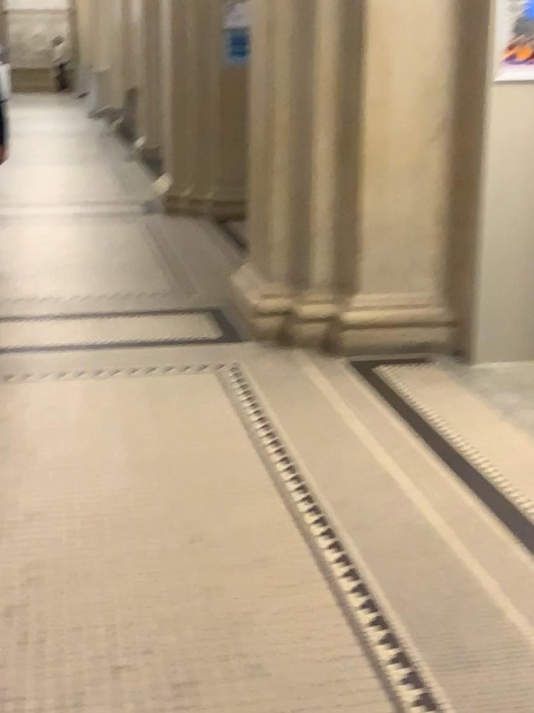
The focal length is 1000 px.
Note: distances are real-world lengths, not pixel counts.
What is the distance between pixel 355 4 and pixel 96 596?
3031 mm

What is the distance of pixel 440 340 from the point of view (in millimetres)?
4868

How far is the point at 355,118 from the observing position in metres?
4.72

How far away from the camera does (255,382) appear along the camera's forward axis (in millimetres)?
4385

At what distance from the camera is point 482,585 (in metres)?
2.84

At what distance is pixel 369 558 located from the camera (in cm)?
297

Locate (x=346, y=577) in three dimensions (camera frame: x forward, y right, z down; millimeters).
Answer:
(2871, 217, 606)

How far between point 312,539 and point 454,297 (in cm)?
209

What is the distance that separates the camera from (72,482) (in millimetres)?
3409

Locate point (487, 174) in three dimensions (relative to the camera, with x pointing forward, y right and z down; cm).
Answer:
(452, 99, -81)

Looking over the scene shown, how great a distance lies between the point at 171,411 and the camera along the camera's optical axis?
404cm

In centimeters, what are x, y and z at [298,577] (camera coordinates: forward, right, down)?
(286, 9, 61)

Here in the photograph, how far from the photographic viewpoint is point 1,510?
320 cm

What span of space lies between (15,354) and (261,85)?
176 cm

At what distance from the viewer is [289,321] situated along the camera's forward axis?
16.3 ft
